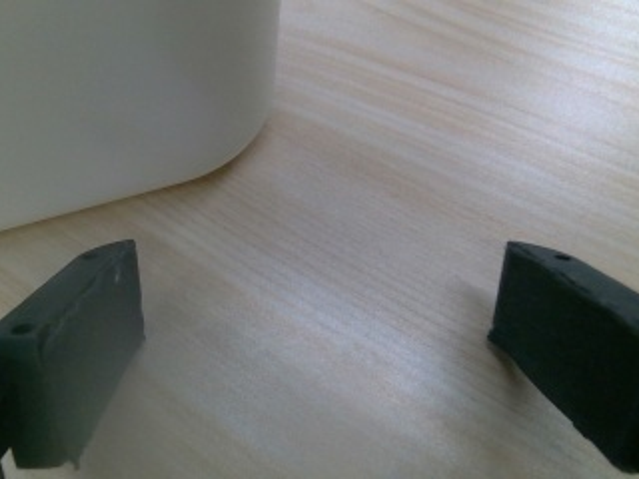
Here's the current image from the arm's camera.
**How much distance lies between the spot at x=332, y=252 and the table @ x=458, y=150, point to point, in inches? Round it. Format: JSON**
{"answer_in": 2}

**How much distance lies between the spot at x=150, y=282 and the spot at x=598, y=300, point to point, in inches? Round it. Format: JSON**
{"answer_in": 4}

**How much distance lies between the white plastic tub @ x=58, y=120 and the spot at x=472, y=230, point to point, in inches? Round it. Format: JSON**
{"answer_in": 4}

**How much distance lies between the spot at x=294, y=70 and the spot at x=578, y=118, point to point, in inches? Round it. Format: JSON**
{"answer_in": 4}

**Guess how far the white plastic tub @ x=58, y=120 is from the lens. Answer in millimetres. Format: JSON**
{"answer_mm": 78}

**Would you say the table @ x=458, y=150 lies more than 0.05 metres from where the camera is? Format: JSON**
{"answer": true}

